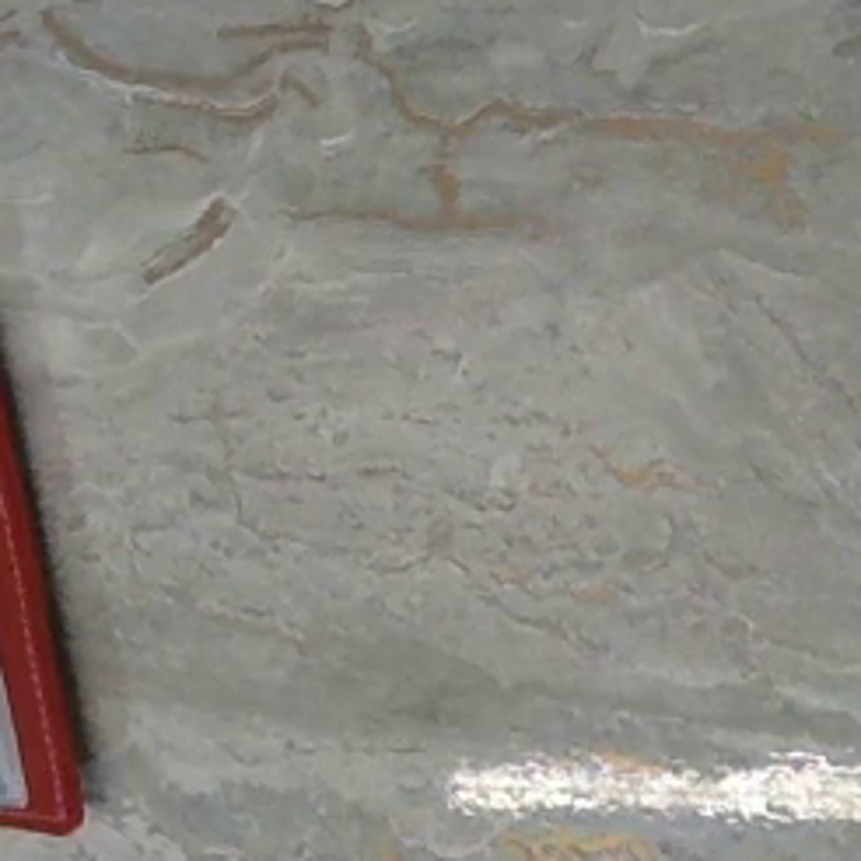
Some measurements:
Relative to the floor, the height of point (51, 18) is 0.0 cm.
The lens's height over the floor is 18.4 cm.
